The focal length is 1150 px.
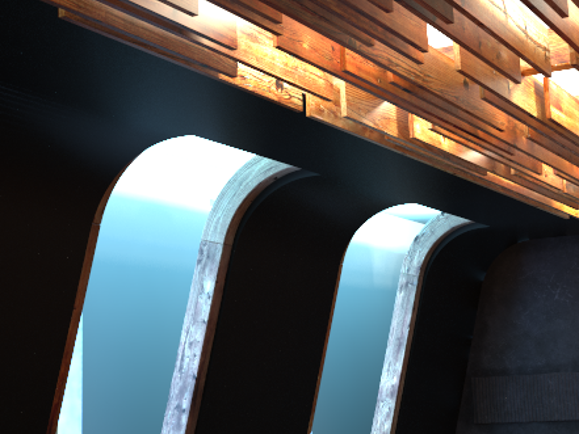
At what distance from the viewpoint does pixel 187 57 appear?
163 inches

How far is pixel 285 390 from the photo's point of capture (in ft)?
27.7

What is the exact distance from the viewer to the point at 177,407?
7.48m

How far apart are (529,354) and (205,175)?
3980mm

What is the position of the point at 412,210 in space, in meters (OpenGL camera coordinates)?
(1.36, 0.08, -12.65)

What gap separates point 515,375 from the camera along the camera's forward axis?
37.7 feet

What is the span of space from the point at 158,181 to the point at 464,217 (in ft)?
8.28

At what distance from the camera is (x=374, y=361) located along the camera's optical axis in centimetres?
1216

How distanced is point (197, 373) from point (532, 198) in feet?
8.37

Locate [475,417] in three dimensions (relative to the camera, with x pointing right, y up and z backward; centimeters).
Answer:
(187, -199, -1165)

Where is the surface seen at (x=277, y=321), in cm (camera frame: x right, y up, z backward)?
(-8, -73, -818)

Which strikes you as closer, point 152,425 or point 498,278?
point 152,425

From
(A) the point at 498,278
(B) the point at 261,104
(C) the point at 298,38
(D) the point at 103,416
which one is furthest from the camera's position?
(A) the point at 498,278

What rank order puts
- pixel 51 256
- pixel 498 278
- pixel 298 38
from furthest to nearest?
pixel 498 278 > pixel 51 256 > pixel 298 38

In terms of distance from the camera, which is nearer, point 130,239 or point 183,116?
point 183,116

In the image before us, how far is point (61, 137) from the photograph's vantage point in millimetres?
5621

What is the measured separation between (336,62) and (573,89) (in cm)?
350

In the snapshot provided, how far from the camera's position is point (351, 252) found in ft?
39.1

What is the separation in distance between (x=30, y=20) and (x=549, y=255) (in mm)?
8235

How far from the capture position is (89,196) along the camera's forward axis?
614 cm

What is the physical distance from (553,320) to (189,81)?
7.27 meters

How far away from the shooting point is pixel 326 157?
22.1ft
